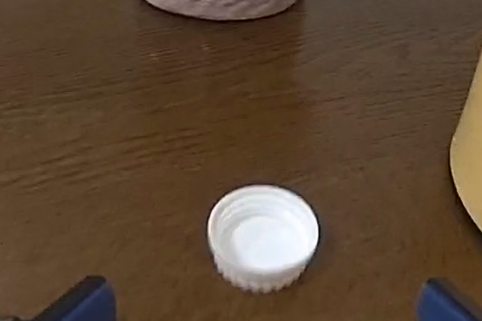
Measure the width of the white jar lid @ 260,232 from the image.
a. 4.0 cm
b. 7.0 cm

a

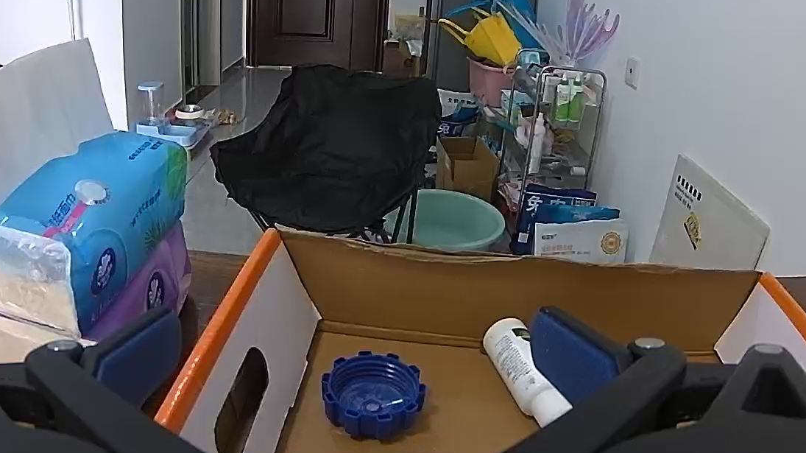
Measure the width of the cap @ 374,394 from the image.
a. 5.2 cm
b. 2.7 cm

a

